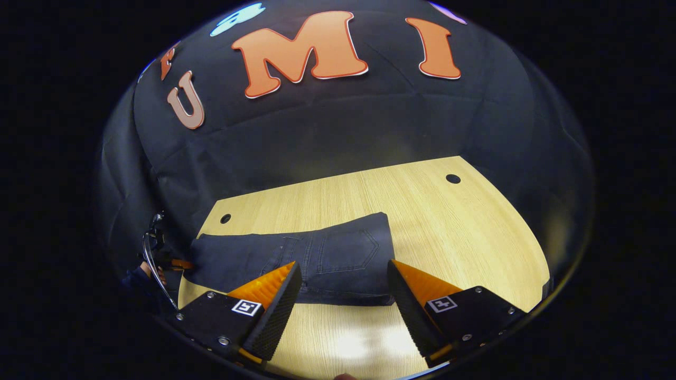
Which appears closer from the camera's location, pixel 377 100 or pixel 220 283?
pixel 220 283

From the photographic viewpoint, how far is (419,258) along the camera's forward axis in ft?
1.069

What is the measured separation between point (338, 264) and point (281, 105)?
500 mm

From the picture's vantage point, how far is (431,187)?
0.485 m

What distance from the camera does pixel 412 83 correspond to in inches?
14.07

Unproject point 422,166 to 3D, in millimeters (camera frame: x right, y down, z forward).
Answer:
(310, -118, 573)

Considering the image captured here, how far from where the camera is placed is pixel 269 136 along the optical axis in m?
0.505

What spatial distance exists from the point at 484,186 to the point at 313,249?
0.594 metres

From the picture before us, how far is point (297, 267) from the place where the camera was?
0.139m

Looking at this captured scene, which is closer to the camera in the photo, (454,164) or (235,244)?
(235,244)

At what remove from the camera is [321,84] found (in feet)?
1.229

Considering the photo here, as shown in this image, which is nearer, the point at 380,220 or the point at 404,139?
the point at 380,220

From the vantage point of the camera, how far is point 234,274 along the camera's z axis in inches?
12.93

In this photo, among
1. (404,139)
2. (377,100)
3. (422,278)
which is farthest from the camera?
(404,139)

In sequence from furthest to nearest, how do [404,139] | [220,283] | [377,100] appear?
[404,139] → [377,100] → [220,283]

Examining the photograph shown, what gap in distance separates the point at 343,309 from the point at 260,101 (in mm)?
653

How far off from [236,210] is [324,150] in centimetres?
45.2

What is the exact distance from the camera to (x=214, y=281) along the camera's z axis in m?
0.314

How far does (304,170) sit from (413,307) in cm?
59.6

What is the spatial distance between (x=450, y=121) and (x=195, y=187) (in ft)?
3.952

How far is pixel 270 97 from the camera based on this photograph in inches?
15.65

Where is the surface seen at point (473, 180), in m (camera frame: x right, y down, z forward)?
(0.479, -0.055, 0.461)

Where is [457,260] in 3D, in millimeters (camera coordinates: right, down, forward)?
(269, 171, 290)
